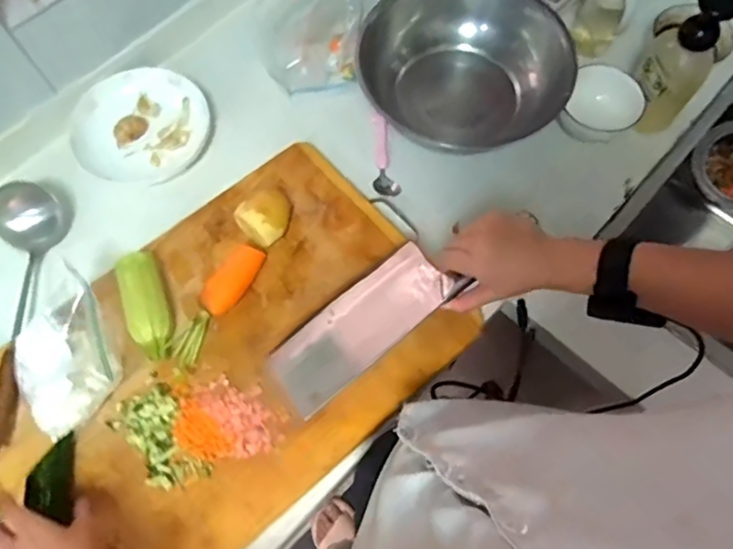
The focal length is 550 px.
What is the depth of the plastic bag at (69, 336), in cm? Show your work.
Opposite edges: (33, 275), (87, 420)
Physical size ~ 17.4 cm
Size in the image = sqrt((87 - 33)**2 + (420 - 275)**2) = 155 px
Depth = focal length * physical size / size in the image = 550 * 17.4 / 155 = 61.7 cm
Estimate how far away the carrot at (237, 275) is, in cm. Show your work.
Opposite edges: (260, 250), (207, 310)
Physical size ~ 9.7 cm
Size in the image = sqrt((260 - 207)**2 + (310 - 250)**2) = 80 px
Depth = focal length * physical size / size in the image = 550 * 9.7 / 80 = 66.7 cm
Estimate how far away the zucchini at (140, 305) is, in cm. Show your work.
Opposite edges: (135, 251), (159, 359)
Physical size ~ 13.3 cm
Size in the image = sqrt((159 - 135)**2 + (359 - 251)**2) = 111 px
Depth = focal length * physical size / size in the image = 550 * 13.3 / 111 = 65.9 cm
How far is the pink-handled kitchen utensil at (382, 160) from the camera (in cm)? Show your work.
Opposite edges: (373, 115), (390, 197)
Physical size ~ 11.8 cm
Size in the image = sqrt((390 - 373)**2 + (197 - 115)**2) = 84 px
Depth = focal length * physical size / size in the image = 550 * 11.8 / 84 = 77.3 cm
